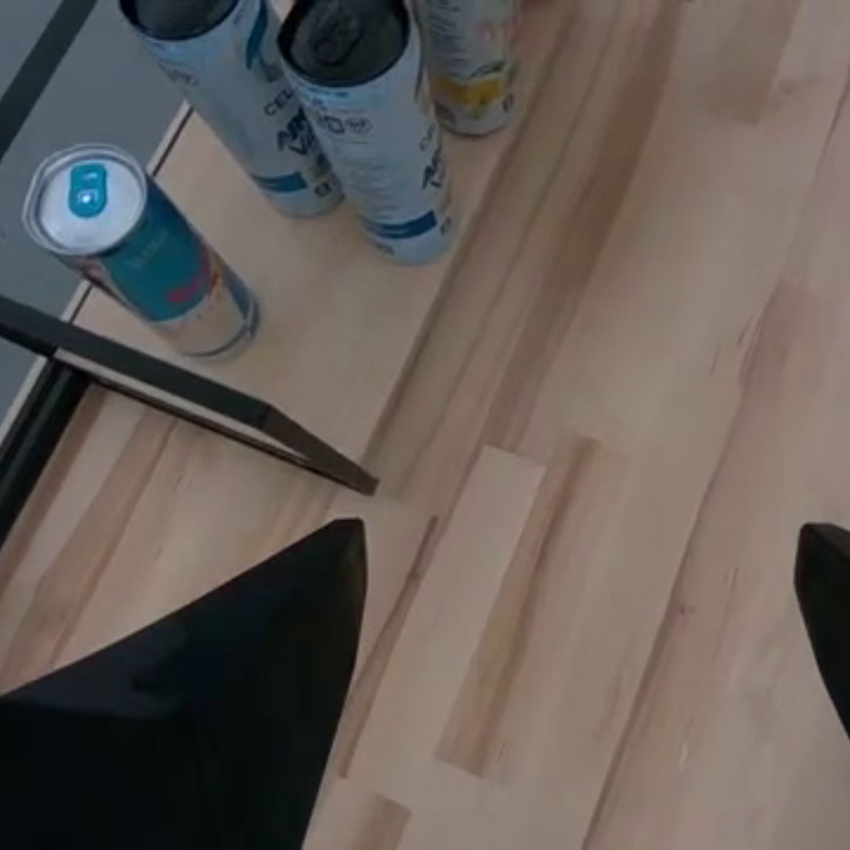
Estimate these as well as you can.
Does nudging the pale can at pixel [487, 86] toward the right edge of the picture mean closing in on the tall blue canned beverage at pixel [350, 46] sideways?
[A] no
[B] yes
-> A
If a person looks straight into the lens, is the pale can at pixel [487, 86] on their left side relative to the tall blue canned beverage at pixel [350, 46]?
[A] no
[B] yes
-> B
